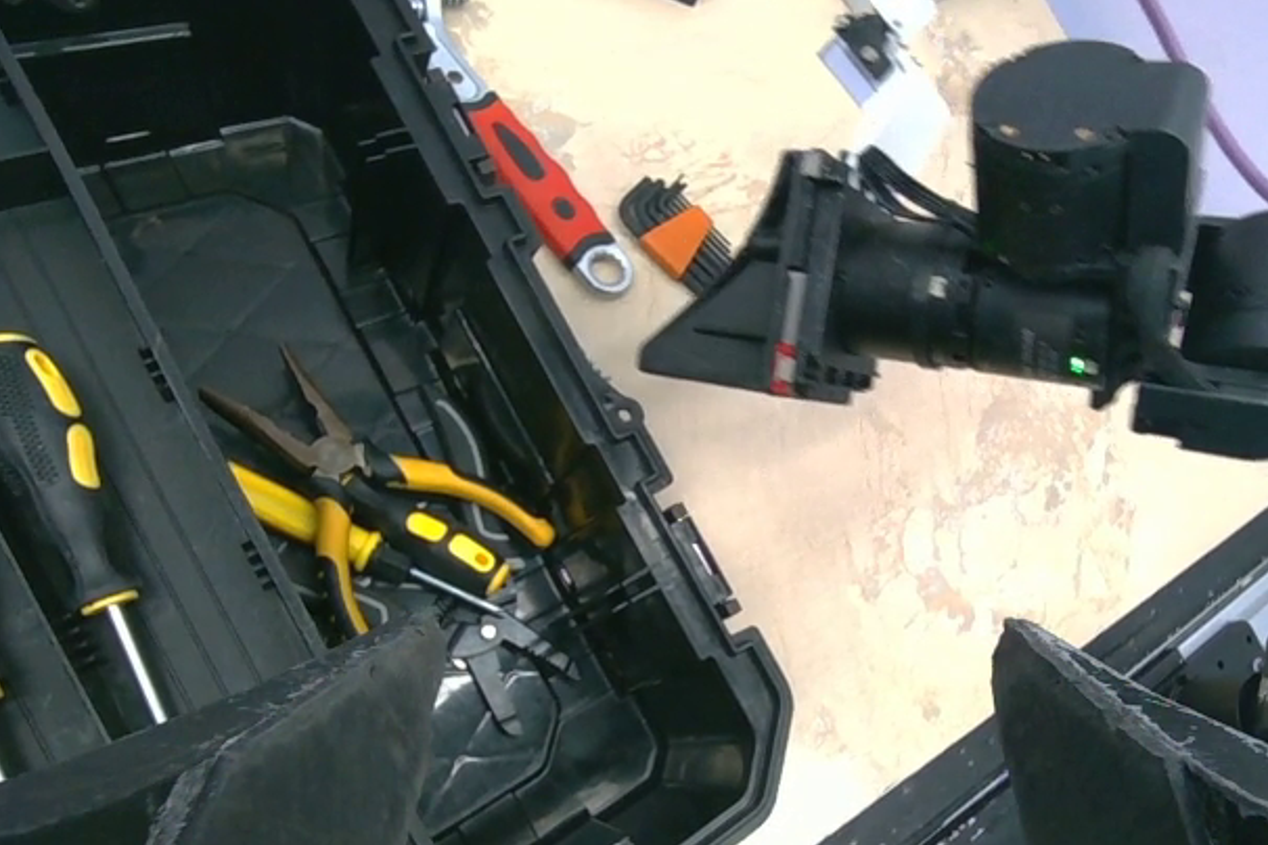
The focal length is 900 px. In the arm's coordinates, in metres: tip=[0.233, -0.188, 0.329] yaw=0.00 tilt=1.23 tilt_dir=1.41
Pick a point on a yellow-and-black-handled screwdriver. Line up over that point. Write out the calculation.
Yellow-and-black-handled screwdriver: at (24, 408)
Going straight down, the gripper lands at: (468, 748)
Offset right in the image ≈ -0.149 m
Offset up in the image ≈ 0.078 m
Image right, in the arm's axes = (cos(yaw), sin(yaw)) = (cos(0.00), sin(0.00)) = (1.000, 0.000)
Image up, in the arm's axes = (-sin(yaw), cos(yaw)) = (0.000, 1.000)
Move = offset right × image right + offset up × image up = -0.149 × (1.000, 0.000) + 0.078 × (0.000, 1.000) = (-0.149, 0.078) m
New position = tip + move = (0.233, -0.188) + (-0.149, 0.078) = (0.084, -0.110) m
Length of the move = √((-0.149)² + 0.078²) = 0.168 m
Lined up already (within 0.02 m)? 0.168 ≥ 0.02, so no
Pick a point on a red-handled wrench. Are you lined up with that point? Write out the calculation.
Red-handled wrench: at (565, 216)
Going straight down, the gripper lands at: (468, 748)
Offset right in the image ≈ 0.019 m
Offset up in the image ≈ 0.285 m
Image right, in the arm's axes = (cos(yaw), sin(yaw)) = (cos(0.00), sin(0.00)) = (1.000, 0.000)
Image up, in the arm's axes = (-sin(yaw), cos(yaw)) = (0.000, 1.000)
Move = offset right × image right + offset up × image up = 0.019 × (1.000, 0.000) + 0.285 × (0.000, 1.000) = (0.019, 0.285) m
New position = tip + move = (0.233, -0.188) + (0.019, 0.285) = (0.252, 0.097) m
Length of the move = √(0.019² + 0.285²) = 0.286 m
Lined up (within 0.02 m)? 0.286 ≥ 0.02, so no
